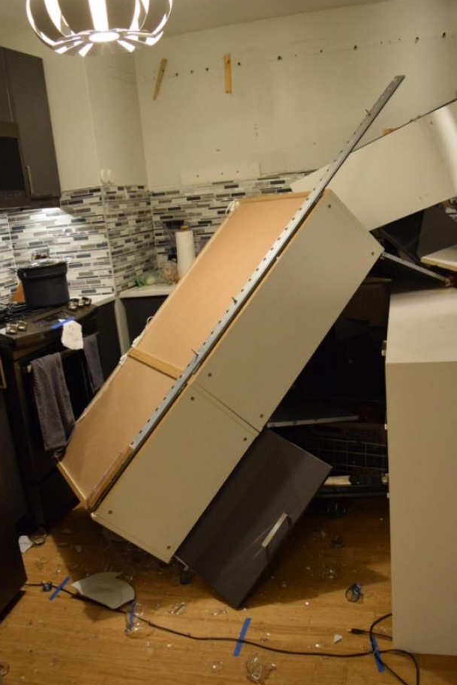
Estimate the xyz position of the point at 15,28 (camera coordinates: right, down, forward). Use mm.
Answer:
(-1150, -1694, 3373)

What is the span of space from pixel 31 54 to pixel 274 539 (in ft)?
9.57

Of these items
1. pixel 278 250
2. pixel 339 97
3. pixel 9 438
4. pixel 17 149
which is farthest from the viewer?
pixel 339 97

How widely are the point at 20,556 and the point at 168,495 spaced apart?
2.21ft

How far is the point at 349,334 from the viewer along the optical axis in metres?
2.90

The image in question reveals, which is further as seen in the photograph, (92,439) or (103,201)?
(103,201)

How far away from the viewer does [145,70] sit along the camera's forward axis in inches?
159

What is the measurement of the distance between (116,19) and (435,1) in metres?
2.49

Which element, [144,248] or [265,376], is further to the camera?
[144,248]

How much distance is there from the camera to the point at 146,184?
418cm

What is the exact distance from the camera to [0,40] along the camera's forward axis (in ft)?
11.6

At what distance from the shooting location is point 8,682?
1.93 meters

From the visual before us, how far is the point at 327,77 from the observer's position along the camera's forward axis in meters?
3.80

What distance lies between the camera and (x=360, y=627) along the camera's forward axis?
6.60ft

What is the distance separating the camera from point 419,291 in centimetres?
273

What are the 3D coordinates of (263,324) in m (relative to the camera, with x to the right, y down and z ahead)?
(0.12, -0.06, 2.15)

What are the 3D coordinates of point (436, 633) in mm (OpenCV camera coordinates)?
(634, 887, 1842)

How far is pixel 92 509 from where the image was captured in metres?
2.15

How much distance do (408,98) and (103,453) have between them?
9.15 feet

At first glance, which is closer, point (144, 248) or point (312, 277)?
point (312, 277)

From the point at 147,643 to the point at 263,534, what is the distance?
1.77 feet

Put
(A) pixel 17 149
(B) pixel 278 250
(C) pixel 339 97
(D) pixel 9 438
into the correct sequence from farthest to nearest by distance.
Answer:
(C) pixel 339 97 > (A) pixel 17 149 > (D) pixel 9 438 > (B) pixel 278 250

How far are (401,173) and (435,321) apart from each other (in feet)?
2.35
